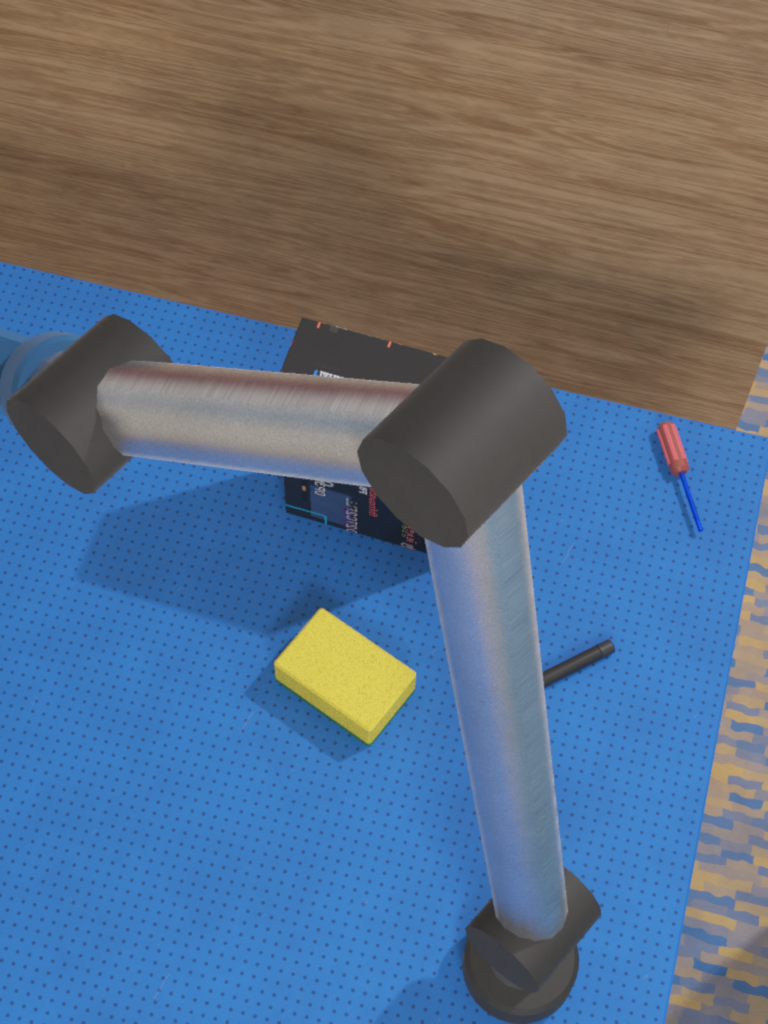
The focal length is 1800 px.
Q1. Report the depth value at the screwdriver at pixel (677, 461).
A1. Approx. 5.2 feet.

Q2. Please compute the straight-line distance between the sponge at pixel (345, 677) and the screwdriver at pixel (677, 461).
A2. Approx. 1.2 feet.

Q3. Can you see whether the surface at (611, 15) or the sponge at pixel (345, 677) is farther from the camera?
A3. The surface at (611, 15).

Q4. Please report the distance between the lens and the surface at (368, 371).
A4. Approx. 4.5 feet.

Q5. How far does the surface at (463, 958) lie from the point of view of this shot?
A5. Approx. 4.5 feet.

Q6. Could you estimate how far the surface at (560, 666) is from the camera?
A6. Approx. 4.9 feet.

